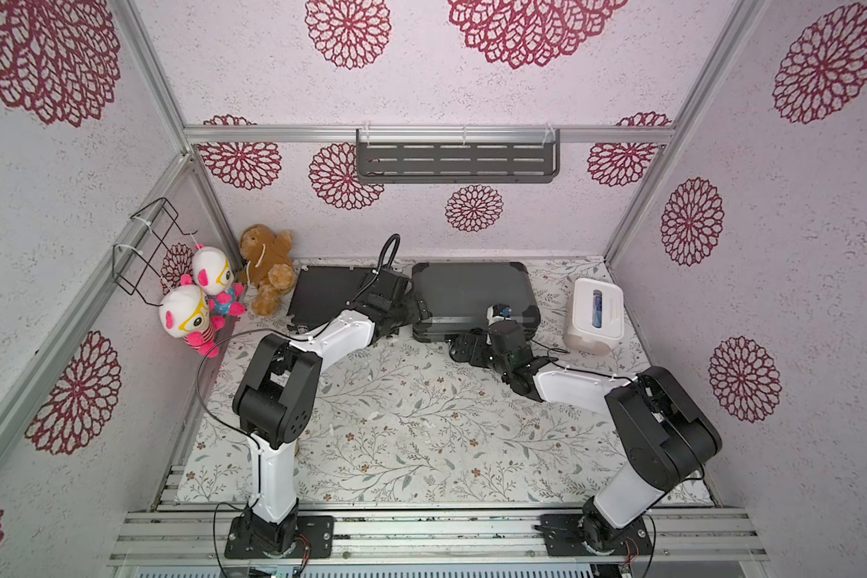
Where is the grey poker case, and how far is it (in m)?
(459, 297), 1.008 m
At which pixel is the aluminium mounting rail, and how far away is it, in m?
(445, 534), 0.769 m
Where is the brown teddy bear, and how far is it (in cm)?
(269, 272), 100.6 cm
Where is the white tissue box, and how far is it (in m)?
(596, 322), 1.015 m
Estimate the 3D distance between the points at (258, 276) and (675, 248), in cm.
111.7
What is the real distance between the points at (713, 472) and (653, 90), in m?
0.871
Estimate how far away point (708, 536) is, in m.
0.771
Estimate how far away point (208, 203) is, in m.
1.068
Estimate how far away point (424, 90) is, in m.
0.888
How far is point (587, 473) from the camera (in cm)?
83.4
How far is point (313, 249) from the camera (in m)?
1.252
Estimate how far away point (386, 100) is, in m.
0.905
